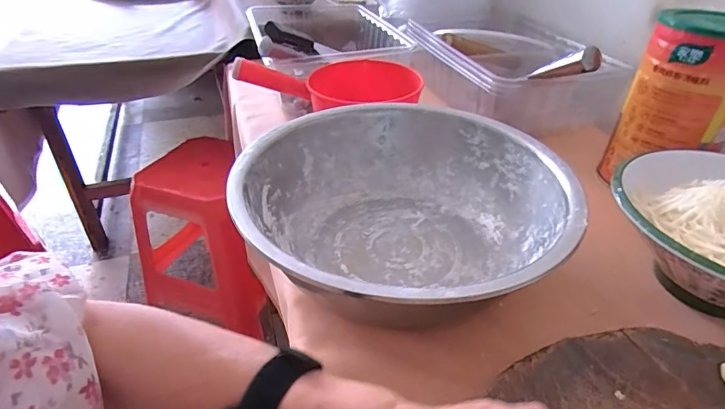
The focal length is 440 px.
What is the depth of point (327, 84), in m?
0.68
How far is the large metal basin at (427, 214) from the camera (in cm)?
48.5
